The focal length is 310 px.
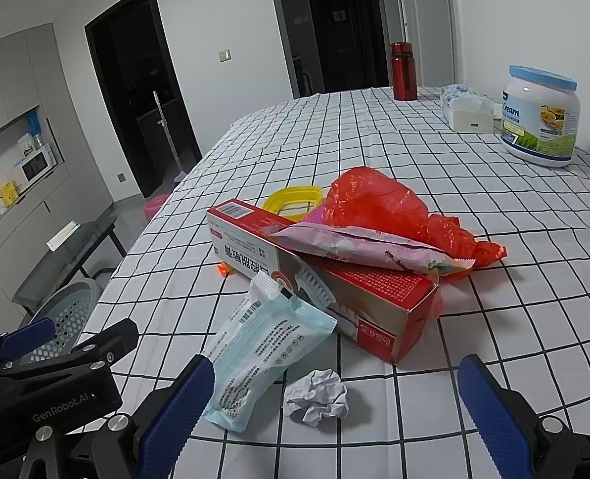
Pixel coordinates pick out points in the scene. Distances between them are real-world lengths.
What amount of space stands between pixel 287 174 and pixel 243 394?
0.36 meters

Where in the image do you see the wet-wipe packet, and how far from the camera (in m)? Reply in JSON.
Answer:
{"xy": [264, 356], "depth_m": 0.180}

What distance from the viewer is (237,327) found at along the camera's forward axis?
196mm

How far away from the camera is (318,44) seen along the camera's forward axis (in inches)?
118.06

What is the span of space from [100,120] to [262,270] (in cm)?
314.1

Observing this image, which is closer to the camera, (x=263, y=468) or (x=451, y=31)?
(x=263, y=468)

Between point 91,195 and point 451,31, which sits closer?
point 451,31

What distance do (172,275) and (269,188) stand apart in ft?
0.64

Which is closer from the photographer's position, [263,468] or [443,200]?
[263,468]

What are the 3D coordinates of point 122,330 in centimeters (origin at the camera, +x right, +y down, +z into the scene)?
(-9.8, 4.6, 14.5)

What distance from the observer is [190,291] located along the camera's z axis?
303 mm

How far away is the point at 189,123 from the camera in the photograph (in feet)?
7.85

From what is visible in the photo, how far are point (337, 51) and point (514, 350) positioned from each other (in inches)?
148.06

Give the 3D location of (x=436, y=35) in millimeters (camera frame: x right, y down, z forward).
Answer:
(879, -1443, 1567)

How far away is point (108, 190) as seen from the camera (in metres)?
2.88

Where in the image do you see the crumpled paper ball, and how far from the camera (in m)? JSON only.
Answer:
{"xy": [316, 396], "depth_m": 0.158}

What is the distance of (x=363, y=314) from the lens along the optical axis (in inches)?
7.11

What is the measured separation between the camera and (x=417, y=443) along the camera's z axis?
0.448 ft

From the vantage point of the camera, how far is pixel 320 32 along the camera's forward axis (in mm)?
2940
